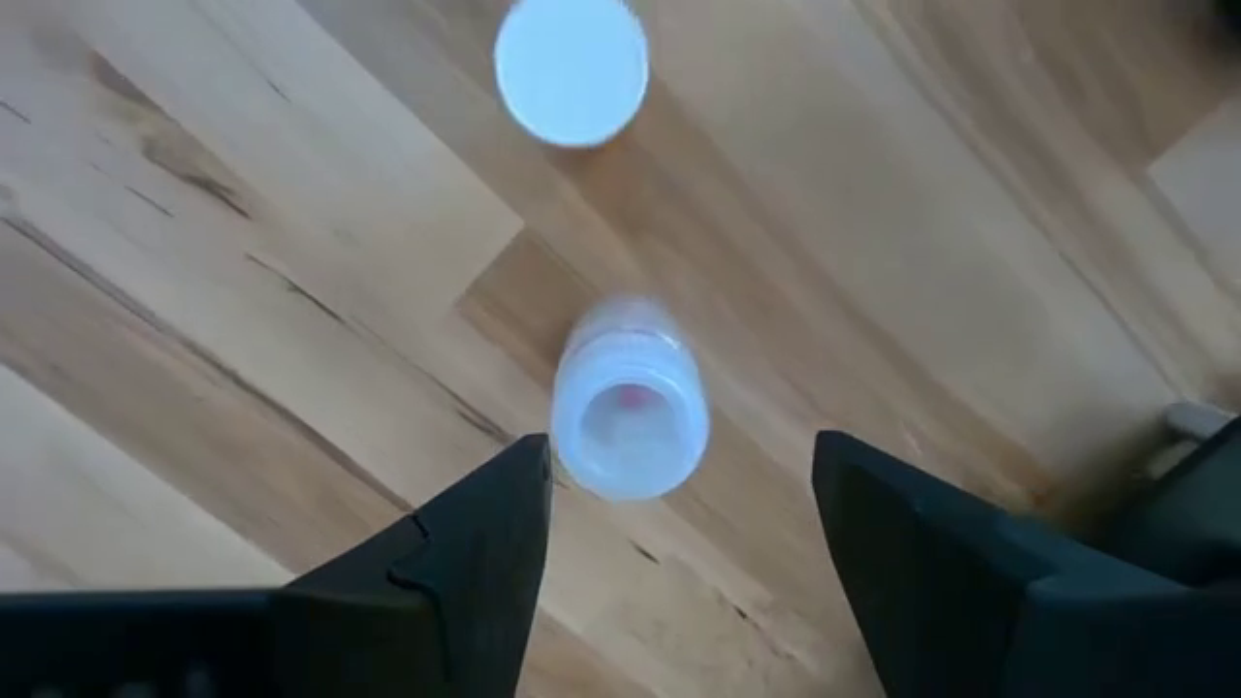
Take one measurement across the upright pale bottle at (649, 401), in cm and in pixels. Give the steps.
True size: about 3.0 cm
Endpoints: (553, 401), (706, 401)
Size in pixels = 706 - 553 = 153 px
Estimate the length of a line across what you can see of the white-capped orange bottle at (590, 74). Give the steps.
True size: about 2.6 cm
Endpoints: (495, 74), (648, 74)
Size in pixels = 648 - 495 = 153 px
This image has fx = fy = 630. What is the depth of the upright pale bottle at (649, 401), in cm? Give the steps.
Distance = focal length * true size / size in pixels = 630 * 3.0 / 153 = 12.4 cm
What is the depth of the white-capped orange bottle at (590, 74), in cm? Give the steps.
Distance = focal length * true size / size in pixels = 630 * 2.6 / 153 = 10.7 cm
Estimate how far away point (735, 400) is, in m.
0.189
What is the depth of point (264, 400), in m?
0.180
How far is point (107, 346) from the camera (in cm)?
17.4
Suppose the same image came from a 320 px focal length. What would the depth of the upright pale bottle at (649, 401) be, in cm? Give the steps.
Distance = focal length * true size / size in pixels = 320 * 3.0 / 153 = 6.3 cm
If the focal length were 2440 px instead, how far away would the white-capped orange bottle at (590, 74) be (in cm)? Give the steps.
Distance = focal length * true size / size in pixels = 2440 * 2.6 / 153 = 41.5 cm
